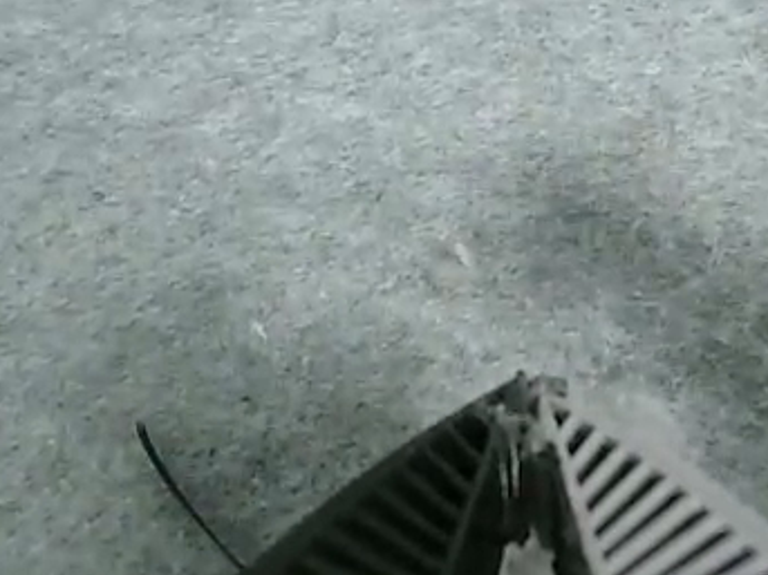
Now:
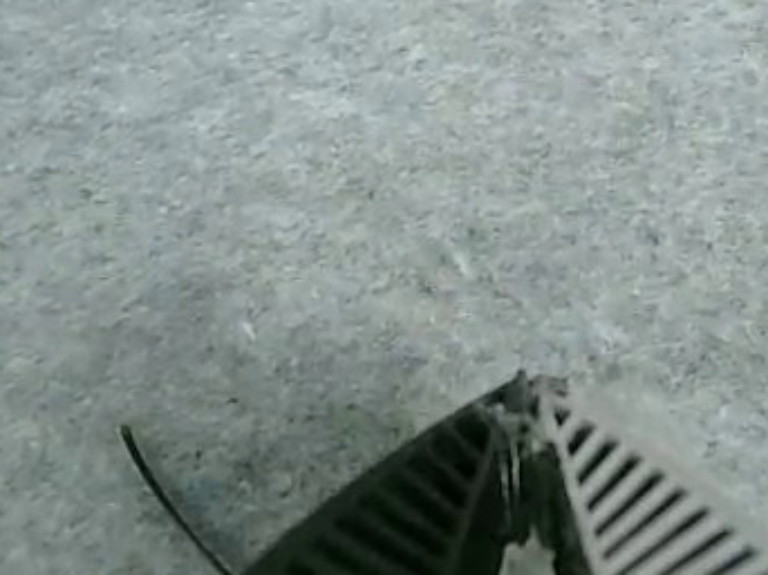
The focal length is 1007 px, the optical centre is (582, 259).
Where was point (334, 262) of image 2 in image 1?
[343, 264]
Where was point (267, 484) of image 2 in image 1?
[279, 480]
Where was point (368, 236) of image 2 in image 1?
[376, 238]
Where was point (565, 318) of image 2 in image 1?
[568, 319]
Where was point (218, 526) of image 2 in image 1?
[232, 521]
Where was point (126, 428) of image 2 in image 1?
[141, 426]
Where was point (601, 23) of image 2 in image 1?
[603, 28]
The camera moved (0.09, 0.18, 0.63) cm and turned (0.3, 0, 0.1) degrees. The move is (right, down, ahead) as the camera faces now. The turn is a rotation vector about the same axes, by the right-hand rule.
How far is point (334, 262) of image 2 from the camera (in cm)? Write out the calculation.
In image 1: (343, 264)
Lens distortion: small
Corrected for the turn = (343, 264) rotated by (-0.3, 0, -0.1) degrees = (343, 270)
Shift in x = 343 - 334 = 9 px, too small to triangulate
Depth: about 26.2 cm
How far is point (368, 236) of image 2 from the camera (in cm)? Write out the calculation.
In image 1: (376, 238)
Lens distortion: small
Corrected for the turn = (376, 238) rotated by (-0.3, 0, -0.1) degrees = (376, 244)
Shift in x = 376 - 368 = 8 px, too small to triangulate
Depth: about 26.7 cm
